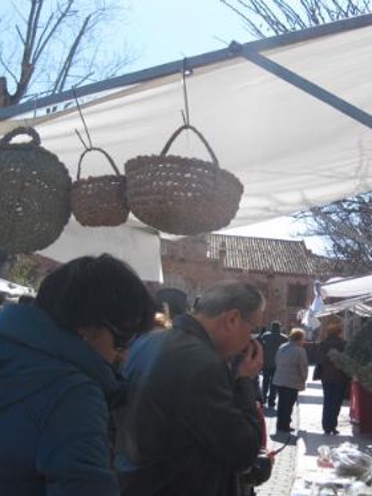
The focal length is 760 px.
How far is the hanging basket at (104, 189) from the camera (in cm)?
302.9
